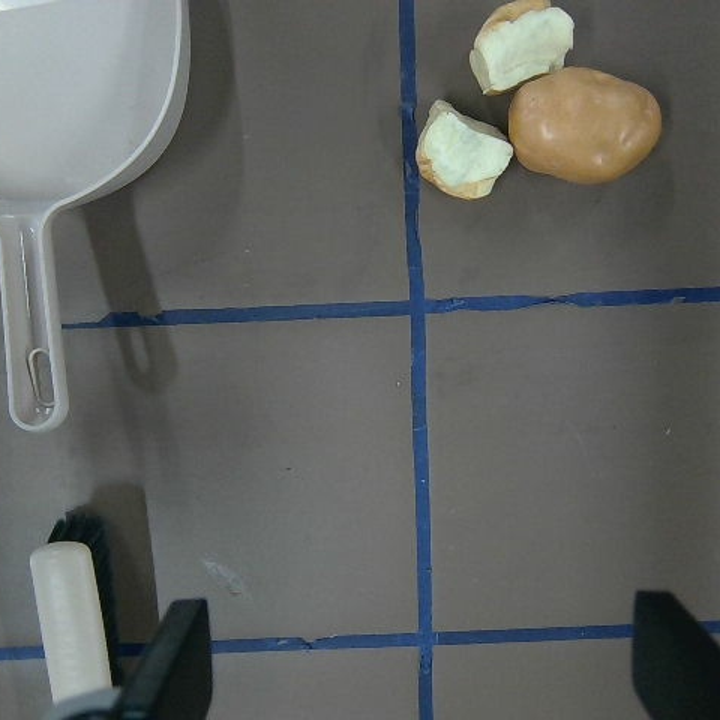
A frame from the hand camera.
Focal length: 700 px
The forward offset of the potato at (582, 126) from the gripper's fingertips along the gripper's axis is 28.6 cm.
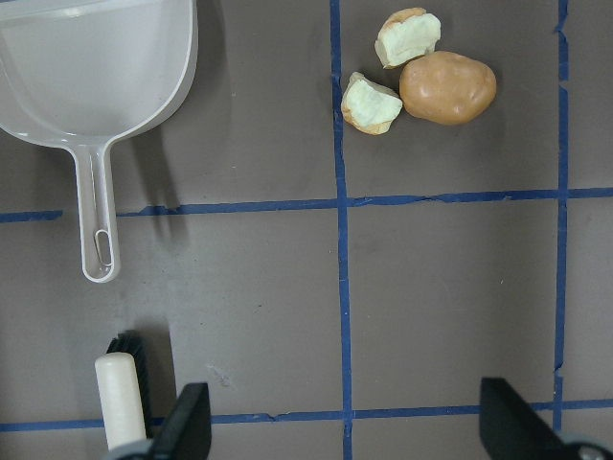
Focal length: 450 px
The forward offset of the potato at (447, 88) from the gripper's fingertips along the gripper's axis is 28.8 cm.
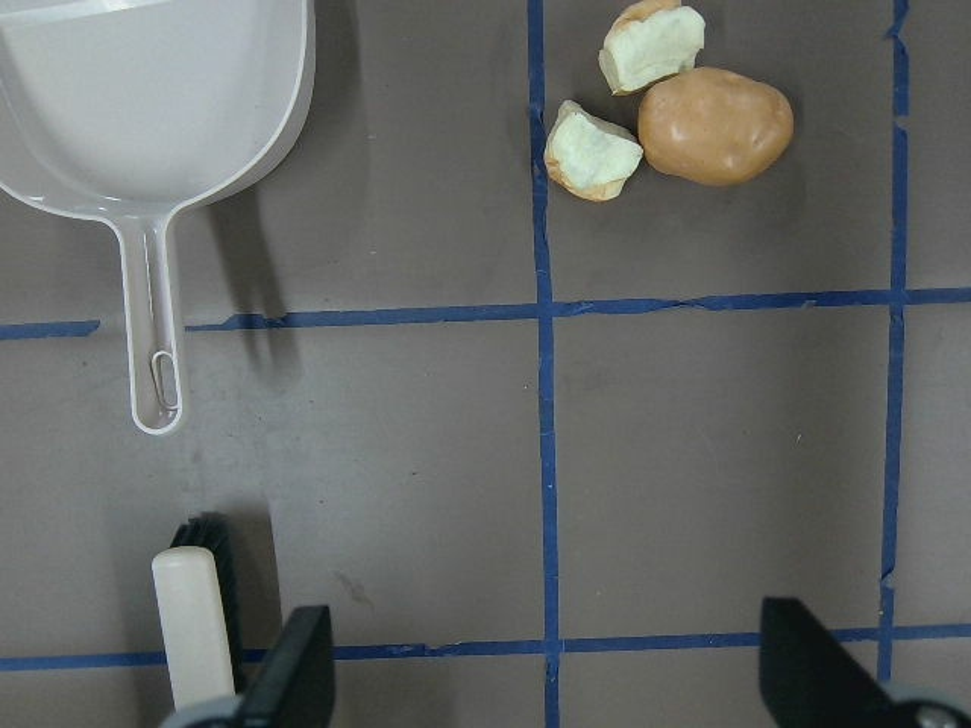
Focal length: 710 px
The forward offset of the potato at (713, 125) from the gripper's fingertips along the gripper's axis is 28.4 cm.
